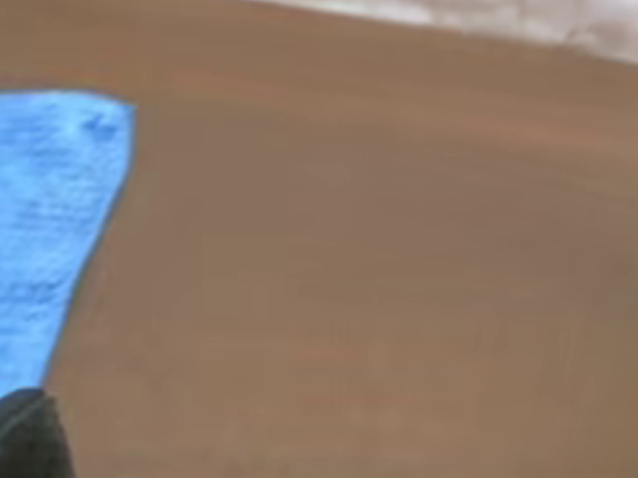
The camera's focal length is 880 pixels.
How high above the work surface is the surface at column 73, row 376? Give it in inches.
0.0 in.
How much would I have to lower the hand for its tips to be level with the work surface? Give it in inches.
6.8 in.
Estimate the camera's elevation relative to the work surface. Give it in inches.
9.8 in.
